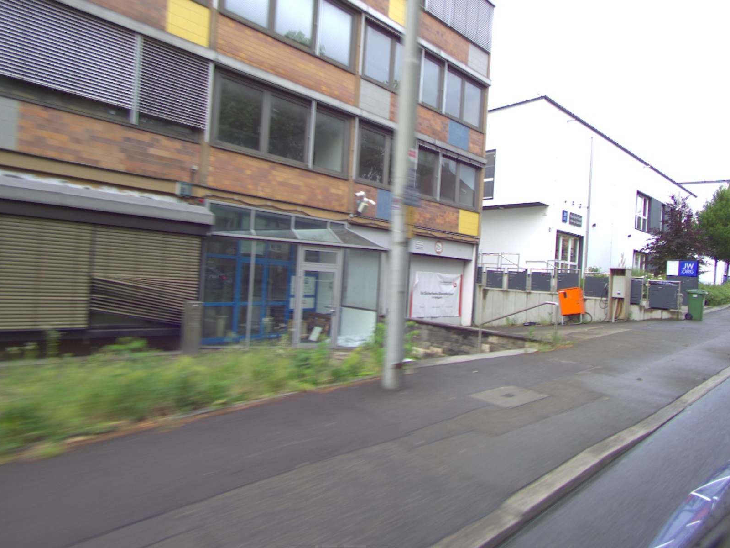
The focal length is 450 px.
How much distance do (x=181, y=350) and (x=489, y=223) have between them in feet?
67.3

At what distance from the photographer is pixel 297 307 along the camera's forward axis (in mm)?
14591

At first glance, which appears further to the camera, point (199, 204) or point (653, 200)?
point (653, 200)

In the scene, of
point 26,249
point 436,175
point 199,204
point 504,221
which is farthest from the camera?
point 504,221

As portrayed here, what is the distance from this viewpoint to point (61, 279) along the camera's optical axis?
8703 mm

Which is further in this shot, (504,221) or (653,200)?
(653,200)

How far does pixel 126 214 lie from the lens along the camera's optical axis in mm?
9400

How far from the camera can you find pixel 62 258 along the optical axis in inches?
342

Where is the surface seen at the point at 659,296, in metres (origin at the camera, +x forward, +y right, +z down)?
(15.04, 9.40, 0.70)

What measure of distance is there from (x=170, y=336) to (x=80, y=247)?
2940mm

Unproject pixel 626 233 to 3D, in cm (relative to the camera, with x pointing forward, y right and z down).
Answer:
(3147, 1760, -264)

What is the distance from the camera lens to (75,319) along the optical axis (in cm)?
891

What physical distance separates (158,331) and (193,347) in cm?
90

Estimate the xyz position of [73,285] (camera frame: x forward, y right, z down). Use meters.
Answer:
(8.84, -5.88, 0.23)

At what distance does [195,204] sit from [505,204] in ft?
60.6

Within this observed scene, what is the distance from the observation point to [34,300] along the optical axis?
841 cm

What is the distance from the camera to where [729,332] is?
11.6m

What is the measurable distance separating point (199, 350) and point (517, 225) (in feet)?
64.0

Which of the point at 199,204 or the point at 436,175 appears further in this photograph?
the point at 436,175

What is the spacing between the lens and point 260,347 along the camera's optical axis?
1173 centimetres

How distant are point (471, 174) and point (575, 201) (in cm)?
932

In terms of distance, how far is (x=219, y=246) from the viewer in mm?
11303

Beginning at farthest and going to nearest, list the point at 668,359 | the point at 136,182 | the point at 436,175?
the point at 436,175, the point at 136,182, the point at 668,359
